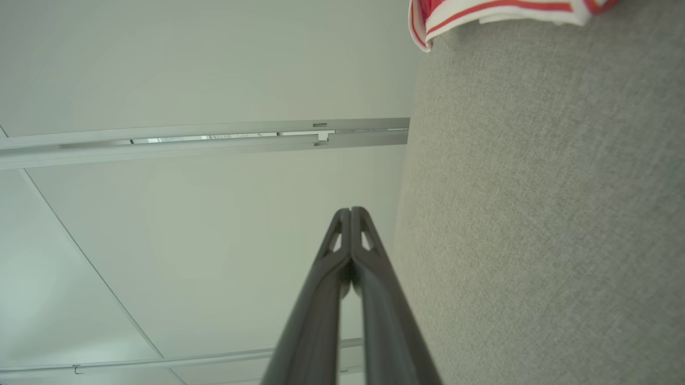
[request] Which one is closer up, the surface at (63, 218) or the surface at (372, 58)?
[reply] surface at (372, 58)
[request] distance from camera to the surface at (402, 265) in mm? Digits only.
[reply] 428
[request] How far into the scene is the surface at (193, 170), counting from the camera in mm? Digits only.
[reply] 655
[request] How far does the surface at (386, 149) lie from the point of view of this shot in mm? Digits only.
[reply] 696
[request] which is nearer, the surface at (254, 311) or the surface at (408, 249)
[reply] surface at (408, 249)
